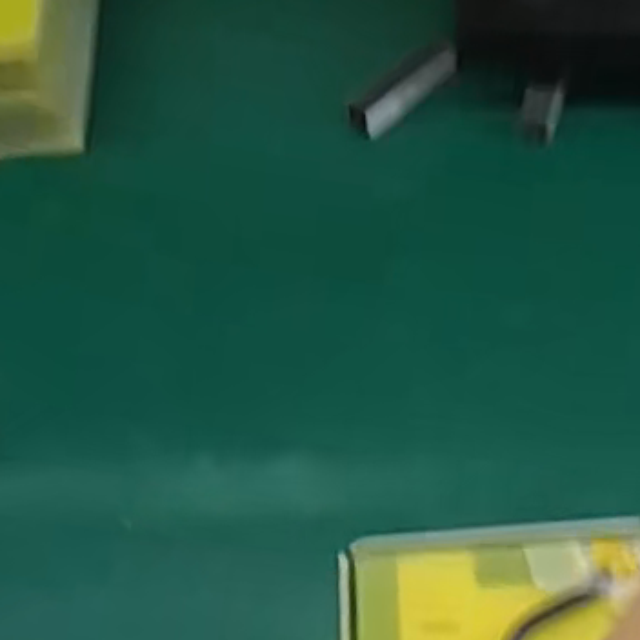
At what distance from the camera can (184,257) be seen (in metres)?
0.384

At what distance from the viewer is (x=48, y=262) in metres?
0.363

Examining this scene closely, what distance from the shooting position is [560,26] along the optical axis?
1.166ft

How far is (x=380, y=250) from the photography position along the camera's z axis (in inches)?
16.01

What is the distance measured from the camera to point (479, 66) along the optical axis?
0.359m

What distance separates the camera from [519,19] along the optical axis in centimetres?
35.3
